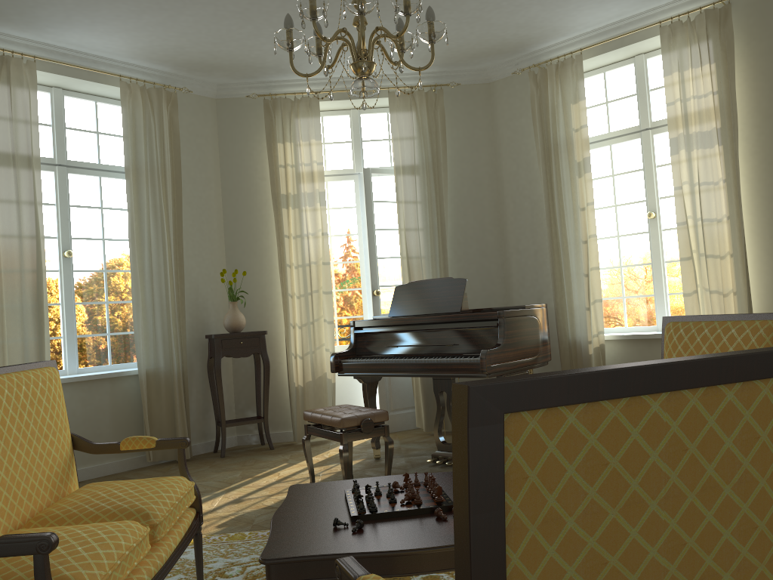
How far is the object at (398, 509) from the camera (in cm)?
245.6
